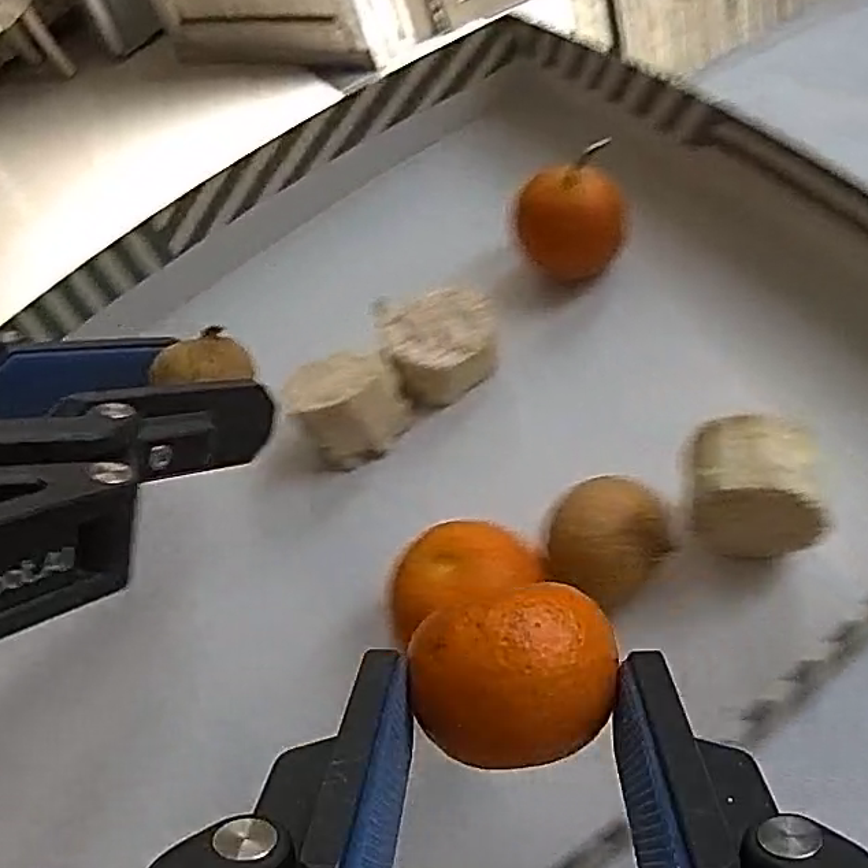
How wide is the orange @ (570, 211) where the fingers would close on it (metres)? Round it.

I'd estimate 0.03 m.

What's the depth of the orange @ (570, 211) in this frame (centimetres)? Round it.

Close to 22 cm.

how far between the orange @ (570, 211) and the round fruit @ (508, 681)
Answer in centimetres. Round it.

14 cm

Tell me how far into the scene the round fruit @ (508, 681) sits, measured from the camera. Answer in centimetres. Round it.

The round fruit @ (508, 681) sits about 11 cm away.

